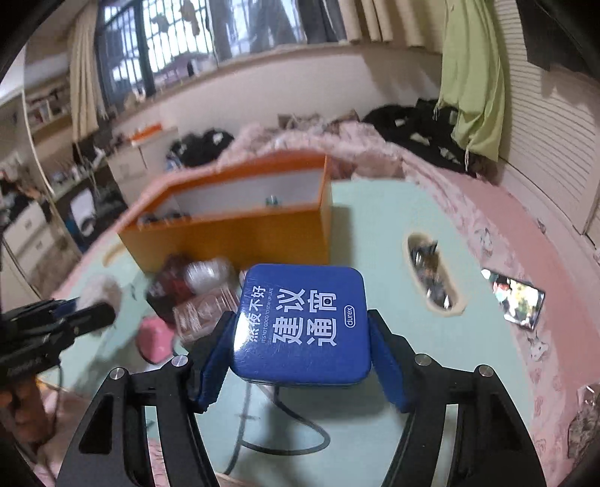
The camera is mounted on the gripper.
Relative to the camera, the blue tin at 302,321 sits at a depth of 10.6 cm.
From where the picture was taken, the orange box at 240,232 is about 19.7 cm away.
Depth-wise, of the point at 409,112 and the point at 369,396, the nearer is the point at 369,396.
In the real scene, the orange box at 240,232 and the blue tin at 302,321 are separated by 11.7 cm, point to point.
Measured from the camera, the point at 382,70 is 82.4 cm away.
The estimated depth of the point at 376,242 from the camera is 23.6 cm.
Checking the point at 282,184 against the point at 486,307, the one with less depth is the point at 486,307.
The z-distance from the camera to the point at 360,404 is 12.5 cm.
